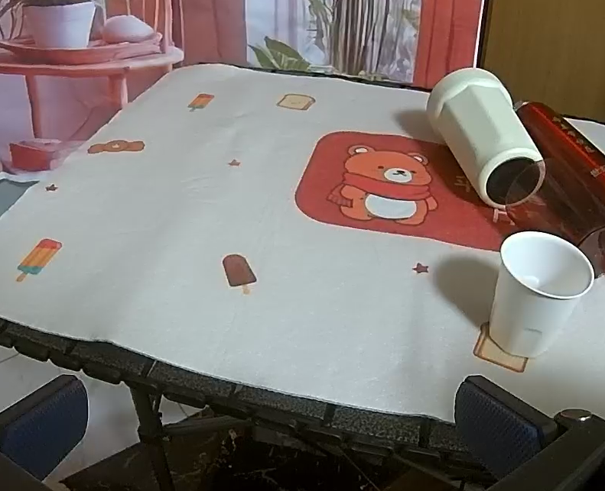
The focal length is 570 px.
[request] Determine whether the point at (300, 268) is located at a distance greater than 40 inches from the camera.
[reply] No.
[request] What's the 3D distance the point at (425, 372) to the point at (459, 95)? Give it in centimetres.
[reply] 28.9 centimetres.
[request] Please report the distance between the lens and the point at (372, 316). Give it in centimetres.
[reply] 38.4 centimetres.
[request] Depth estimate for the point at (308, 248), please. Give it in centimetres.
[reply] 43.9 centimetres.
